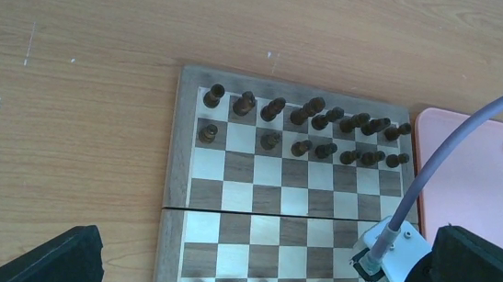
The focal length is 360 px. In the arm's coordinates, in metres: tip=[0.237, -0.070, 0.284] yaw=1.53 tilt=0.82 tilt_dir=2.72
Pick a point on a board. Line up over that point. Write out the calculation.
Board: at (171, 173)
Going straight down, the gripper lands at: (164, 237)
Error right in the picture ~ 0.002 m
Error up in the picture ~ 0.058 m
Picture right, in the arm's axes = (cos(yaw), sin(yaw)) = (cos(1.53), sin(1.53)) = (0.041, 0.999)
Picture up, in the arm's axes = (-sin(yaw), cos(yaw)) = (-0.999, 0.041)
Move = error right * picture right + error up * picture up = 0.002 * (0.041, 0.999) + 0.058 * (-0.999, 0.041) = (-0.058, 0.004) m
Goal = tip + move = (0.237, -0.070) + (-0.058, 0.004) = (0.179, -0.066) m
Distance to move = sqrt((-0.058)**2 + 0.004**2) = 0.058 m
Lined up before the move (within 0.02 m)? 0.058 >= 0.02, so no
